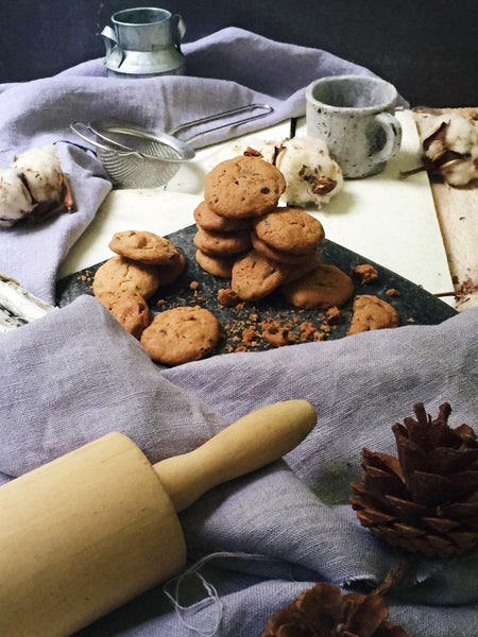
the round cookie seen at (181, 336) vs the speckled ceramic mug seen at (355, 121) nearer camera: round cookie
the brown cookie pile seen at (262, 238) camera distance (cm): 72.1
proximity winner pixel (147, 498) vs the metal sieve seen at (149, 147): pixel (147, 498)
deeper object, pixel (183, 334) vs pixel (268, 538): pixel (183, 334)
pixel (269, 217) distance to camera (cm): 72.2
